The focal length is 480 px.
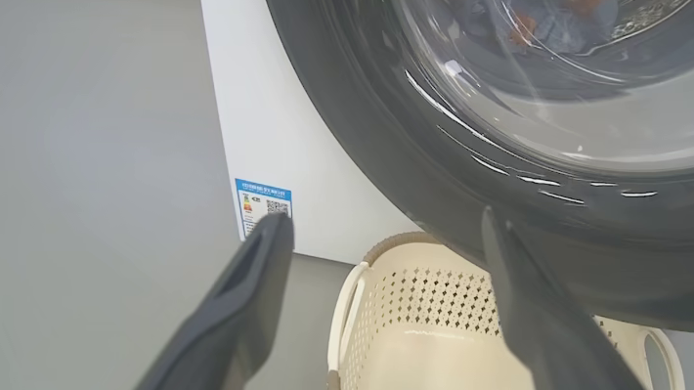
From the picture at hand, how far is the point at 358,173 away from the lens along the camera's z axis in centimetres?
47.3

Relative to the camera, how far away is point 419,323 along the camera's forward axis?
0.539m

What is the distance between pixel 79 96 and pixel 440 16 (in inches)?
25.28

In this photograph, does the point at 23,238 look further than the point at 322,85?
Yes

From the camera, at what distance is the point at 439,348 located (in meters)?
0.527

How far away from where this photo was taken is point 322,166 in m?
0.476

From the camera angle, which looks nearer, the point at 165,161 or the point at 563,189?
the point at 563,189

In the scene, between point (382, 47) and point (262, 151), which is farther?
point (262, 151)

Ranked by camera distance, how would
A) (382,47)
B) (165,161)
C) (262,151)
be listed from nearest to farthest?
1. (382,47)
2. (262,151)
3. (165,161)

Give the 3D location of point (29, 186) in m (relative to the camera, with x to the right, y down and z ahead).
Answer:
(-0.398, -0.013, 0.646)

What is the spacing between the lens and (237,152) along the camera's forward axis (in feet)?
1.605

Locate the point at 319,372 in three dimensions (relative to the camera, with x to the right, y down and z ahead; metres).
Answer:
(-0.025, 0.174, 0.500)

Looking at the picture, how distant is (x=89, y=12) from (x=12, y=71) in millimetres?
219

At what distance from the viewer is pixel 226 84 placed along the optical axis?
431 mm

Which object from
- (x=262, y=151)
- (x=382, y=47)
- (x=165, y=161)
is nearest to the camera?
(x=382, y=47)

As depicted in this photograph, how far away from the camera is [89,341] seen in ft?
1.672

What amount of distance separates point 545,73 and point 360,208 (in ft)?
0.750

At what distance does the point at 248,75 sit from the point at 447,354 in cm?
34.9

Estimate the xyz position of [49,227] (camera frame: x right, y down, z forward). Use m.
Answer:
(-0.346, 0.036, 0.603)

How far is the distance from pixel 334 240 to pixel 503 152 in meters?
0.241

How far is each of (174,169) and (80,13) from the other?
50.5 centimetres

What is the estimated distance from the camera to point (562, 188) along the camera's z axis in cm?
36.9

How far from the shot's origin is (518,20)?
14.73 inches
